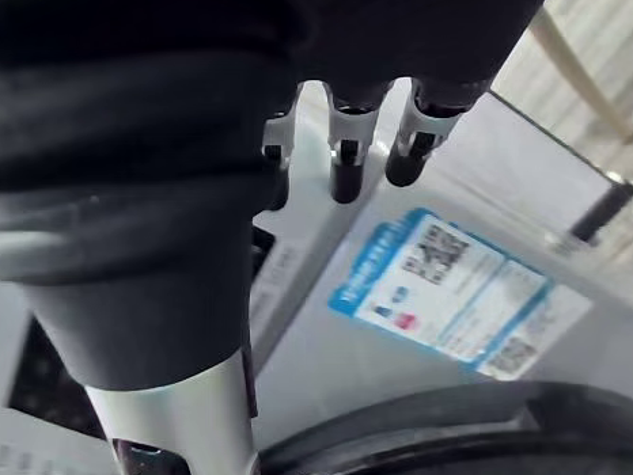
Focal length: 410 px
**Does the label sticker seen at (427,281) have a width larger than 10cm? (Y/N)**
N

